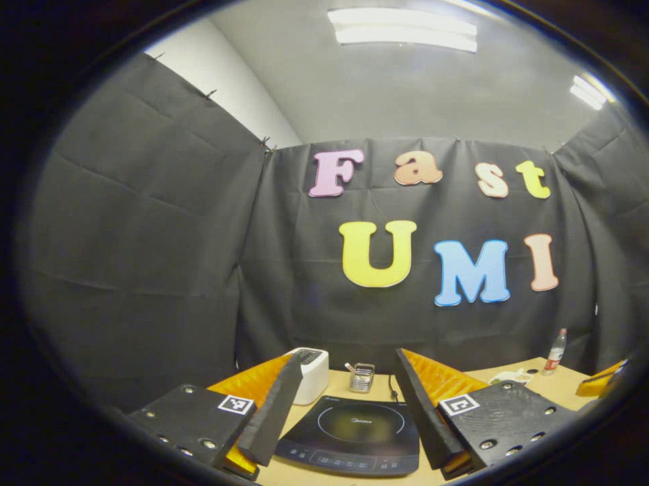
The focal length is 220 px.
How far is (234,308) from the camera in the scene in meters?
1.04

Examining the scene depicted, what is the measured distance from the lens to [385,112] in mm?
2229

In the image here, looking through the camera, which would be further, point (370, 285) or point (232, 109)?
point (232, 109)

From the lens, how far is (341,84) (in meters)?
1.94

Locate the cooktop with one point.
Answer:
(353, 432)

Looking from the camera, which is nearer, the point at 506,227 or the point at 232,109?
the point at 506,227

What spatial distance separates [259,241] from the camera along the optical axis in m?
1.19

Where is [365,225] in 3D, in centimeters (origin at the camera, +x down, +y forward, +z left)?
(-9.7, 105.0, -20.1)

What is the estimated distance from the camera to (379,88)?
187.7 cm

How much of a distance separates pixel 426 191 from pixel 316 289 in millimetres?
816

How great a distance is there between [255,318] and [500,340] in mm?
1256

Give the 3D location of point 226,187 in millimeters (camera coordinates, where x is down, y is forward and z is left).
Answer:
(-361, 1120, 573)

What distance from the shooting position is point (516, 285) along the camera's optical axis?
72.0 centimetres

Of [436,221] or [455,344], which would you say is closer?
[455,344]

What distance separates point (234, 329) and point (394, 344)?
2.655ft

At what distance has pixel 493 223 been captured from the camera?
2.787ft

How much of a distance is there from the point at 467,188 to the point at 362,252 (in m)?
0.71

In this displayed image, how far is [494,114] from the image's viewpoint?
60.13 inches
